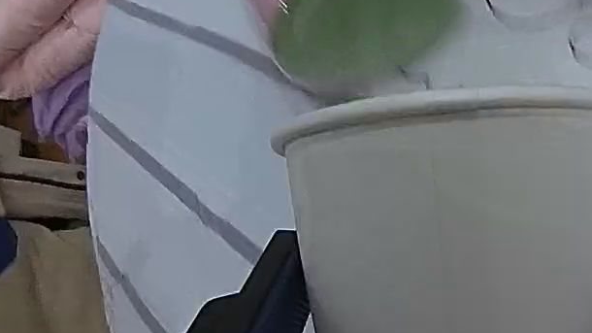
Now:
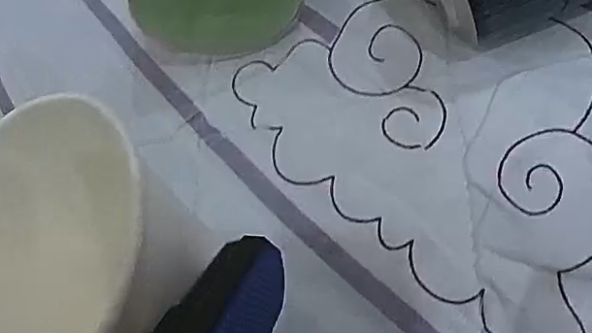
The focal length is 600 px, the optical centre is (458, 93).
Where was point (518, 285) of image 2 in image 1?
out of view
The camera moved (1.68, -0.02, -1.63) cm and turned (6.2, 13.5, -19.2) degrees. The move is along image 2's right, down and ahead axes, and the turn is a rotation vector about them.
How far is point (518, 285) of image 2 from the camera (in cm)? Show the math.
In image 1: out of view, so can't triangulate
Estimated depth ≈ 16.8 cm
